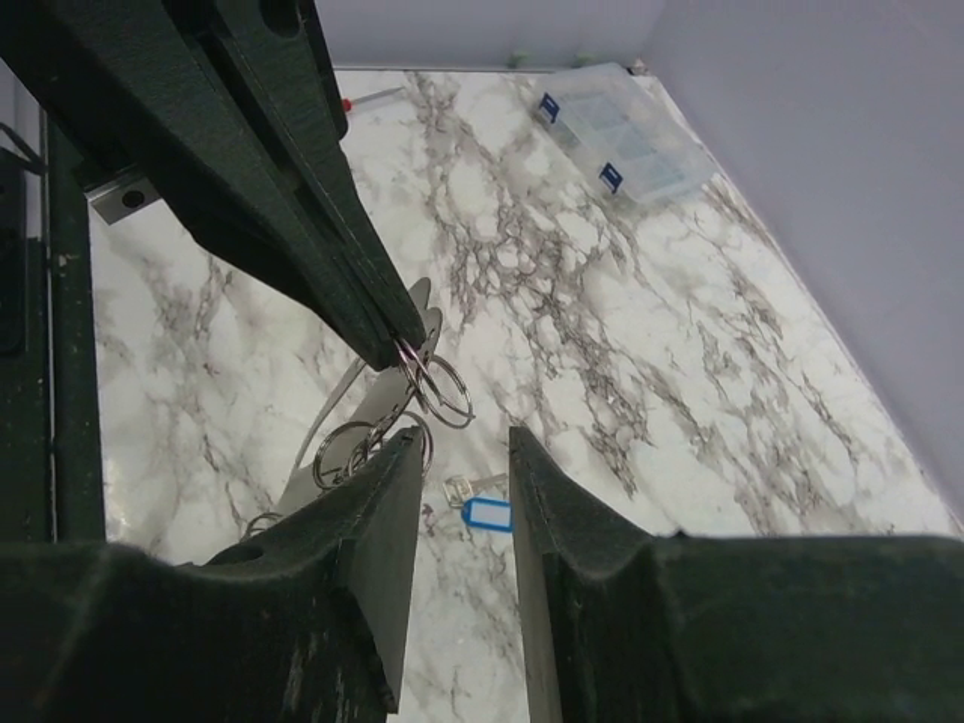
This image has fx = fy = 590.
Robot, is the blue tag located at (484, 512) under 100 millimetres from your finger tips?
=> nope
